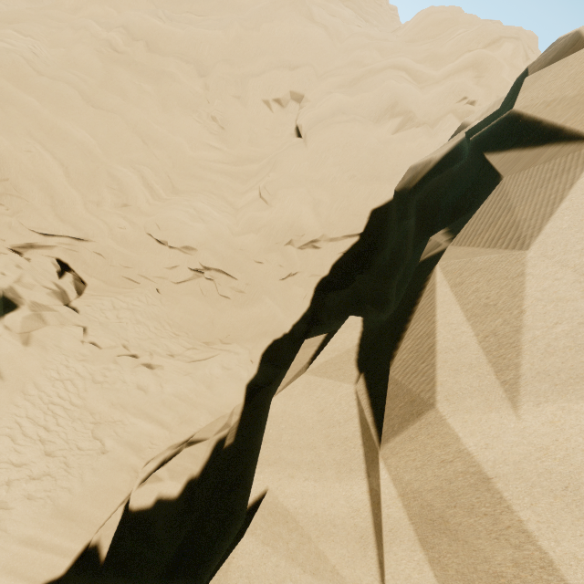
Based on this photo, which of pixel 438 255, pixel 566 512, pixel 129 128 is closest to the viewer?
pixel 566 512

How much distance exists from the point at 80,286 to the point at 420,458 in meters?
14.9

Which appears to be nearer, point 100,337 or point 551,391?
point 551,391

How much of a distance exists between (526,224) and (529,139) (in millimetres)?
1260

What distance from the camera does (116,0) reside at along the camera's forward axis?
14.3 metres

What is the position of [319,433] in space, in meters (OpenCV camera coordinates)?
(0.24, 1.23, 2.54)

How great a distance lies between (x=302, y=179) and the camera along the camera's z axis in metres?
11.3

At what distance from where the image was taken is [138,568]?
6.23 metres

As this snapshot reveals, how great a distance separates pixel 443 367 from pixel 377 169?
34.9ft

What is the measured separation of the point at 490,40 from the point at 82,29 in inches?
680

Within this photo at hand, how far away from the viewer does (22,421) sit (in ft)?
26.8

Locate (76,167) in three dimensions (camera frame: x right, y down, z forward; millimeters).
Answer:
(-8609, -4969, 11648)

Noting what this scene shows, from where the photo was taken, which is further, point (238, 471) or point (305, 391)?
point (238, 471)

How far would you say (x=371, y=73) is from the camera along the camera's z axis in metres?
11.8

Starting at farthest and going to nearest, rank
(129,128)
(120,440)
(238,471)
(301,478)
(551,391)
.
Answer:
(129,128), (120,440), (238,471), (301,478), (551,391)

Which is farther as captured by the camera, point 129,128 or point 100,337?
point 129,128

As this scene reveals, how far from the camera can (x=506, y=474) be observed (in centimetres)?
126

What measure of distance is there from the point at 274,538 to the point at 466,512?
1.32 meters

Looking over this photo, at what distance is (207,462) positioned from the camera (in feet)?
27.4

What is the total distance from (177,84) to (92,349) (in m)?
12.1

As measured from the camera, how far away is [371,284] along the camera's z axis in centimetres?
898

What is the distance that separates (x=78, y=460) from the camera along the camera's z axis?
8219 millimetres

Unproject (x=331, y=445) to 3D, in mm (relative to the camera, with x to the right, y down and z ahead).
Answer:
(327, 1267, 2406)
